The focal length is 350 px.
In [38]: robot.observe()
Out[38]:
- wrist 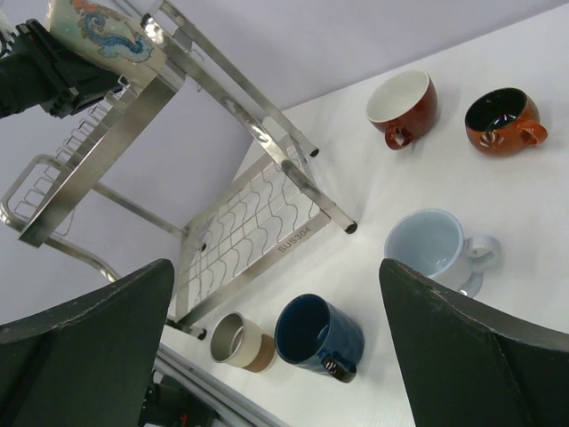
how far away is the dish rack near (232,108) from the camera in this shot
0.479 m or so.

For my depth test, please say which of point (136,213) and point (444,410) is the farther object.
Farther: point (136,213)

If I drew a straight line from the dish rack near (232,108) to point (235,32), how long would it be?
roughly 0.465 m

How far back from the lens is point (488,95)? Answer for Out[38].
Roughly 0.460 m from the viewpoint.

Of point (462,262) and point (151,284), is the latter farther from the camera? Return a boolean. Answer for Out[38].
False

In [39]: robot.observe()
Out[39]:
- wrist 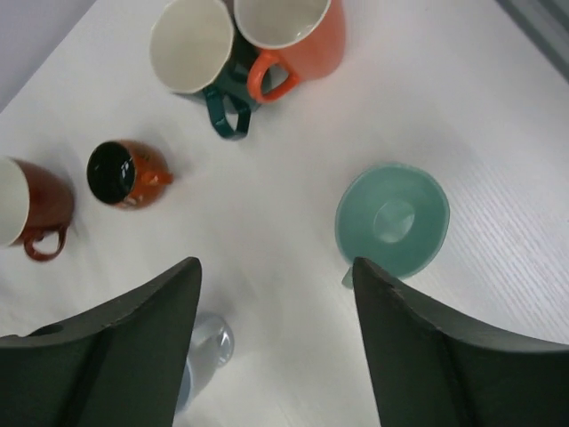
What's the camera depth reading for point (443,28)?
Depth: 0.318 m.

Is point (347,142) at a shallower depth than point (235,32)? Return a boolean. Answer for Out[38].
True

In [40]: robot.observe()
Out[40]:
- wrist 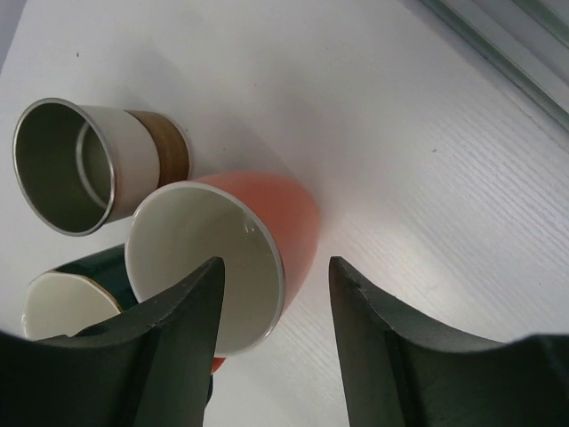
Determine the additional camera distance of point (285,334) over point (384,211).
0.046 m farther.

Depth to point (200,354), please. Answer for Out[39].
Roughly 0.315 m from the viewpoint.

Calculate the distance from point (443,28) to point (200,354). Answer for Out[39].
Roughly 0.373 m.

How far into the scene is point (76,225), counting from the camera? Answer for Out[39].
Somewhere near 0.481 m.

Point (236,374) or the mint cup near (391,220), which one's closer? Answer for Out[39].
That's the mint cup near (391,220).

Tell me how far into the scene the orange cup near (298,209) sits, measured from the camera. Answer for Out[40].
Depth: 0.182 m.

